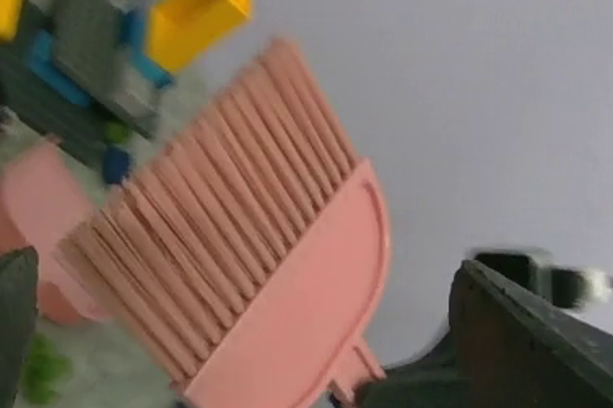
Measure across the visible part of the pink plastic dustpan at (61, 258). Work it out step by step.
Real span ~ 14.0 cm
Opposite edges: (6, 166), (98, 319)
Span in the image = sqrt((98 - 6)**2 + (319 - 166)**2) = 179 px
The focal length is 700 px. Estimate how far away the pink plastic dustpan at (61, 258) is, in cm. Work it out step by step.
Distance = focal length * real span / span in the image = 700 * 14.0 / 179 = 54.7 cm
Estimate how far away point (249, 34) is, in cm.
90.7
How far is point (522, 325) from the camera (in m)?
0.104
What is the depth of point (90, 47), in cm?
63.0
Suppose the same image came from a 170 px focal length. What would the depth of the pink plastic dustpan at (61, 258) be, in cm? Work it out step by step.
Distance = focal length * real span / span in the image = 170 * 14.0 / 179 = 13.3 cm
